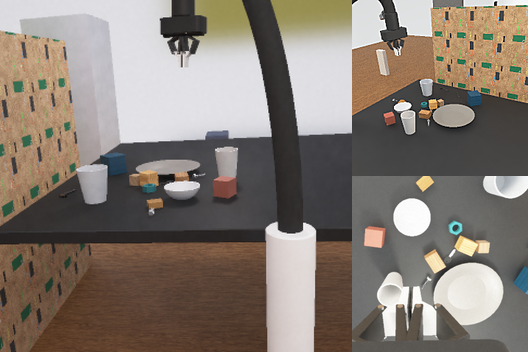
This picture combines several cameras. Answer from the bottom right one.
Aligning the TCP with the cube at pixel (374, 237) requires a shift to the left.
The straight-line distance between the gripper tips and the bowl at pixel (411, 217) is 0.324 meters.
For the fingertips to be even with the key at pixel (448, 257), the arm must advance 0.322 meters.
